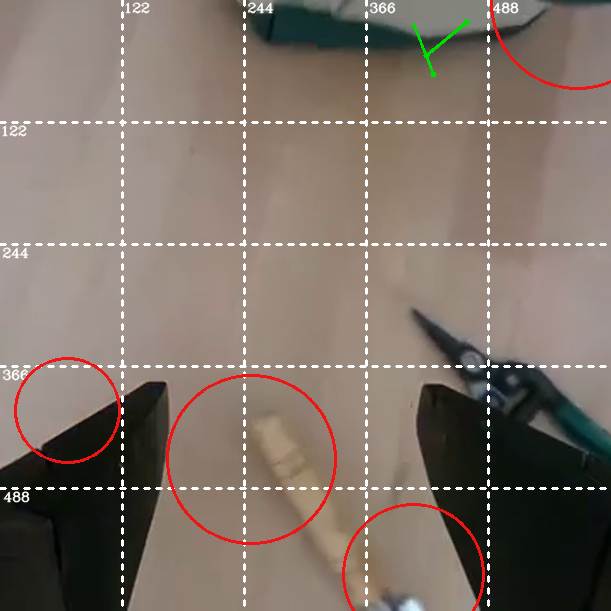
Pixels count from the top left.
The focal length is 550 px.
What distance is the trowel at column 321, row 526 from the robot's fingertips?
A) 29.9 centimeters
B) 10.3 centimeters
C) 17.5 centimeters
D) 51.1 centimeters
C

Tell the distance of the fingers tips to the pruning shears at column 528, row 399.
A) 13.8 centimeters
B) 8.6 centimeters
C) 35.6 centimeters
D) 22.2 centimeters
D

